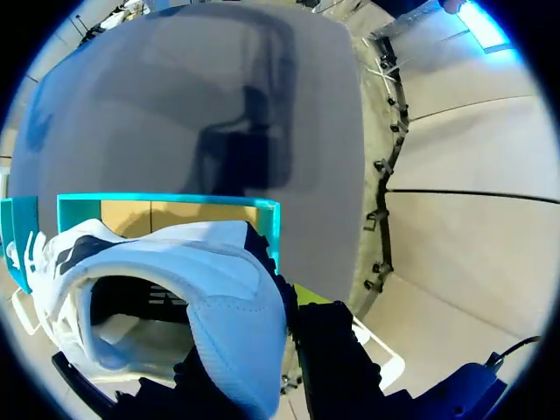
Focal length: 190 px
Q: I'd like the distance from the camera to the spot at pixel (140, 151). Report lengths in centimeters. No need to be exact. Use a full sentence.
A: The spot at pixel (140, 151) has a depth from the camera of 28 centimeters.
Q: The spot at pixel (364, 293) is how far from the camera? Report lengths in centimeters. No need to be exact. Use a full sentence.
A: Relative to the camera, the spot at pixel (364, 293) sits at a depth of 137 centimeters.
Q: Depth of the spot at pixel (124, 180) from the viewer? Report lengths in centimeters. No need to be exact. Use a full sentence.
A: Measured from the camera, the spot at pixel (124, 180) is 28 centimeters away.
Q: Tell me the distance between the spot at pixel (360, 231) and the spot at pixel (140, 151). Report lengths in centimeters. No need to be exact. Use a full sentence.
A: The distance of the spot at pixel (360, 231) from the spot at pixel (140, 151) is about 51 centimeters.
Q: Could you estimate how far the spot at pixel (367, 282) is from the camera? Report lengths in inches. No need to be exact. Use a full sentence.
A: The camera is separated from the spot at pixel (367, 282) by 53 inches.
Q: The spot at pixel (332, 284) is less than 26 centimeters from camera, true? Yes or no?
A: no
